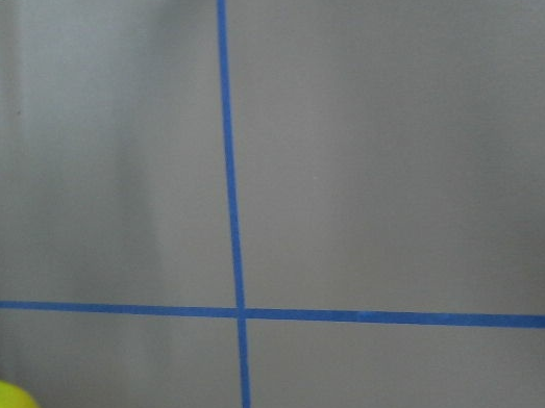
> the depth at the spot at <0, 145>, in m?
0.593 m or so.
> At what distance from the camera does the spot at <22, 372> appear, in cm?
It's roughly 58.5 cm from the lens.
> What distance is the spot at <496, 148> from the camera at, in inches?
Roughly 14.6 in from the viewpoint.
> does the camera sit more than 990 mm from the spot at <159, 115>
nope
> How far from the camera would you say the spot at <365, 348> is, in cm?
About 41.5 cm.
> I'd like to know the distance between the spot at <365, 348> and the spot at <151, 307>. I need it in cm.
They're about 22.6 cm apart.
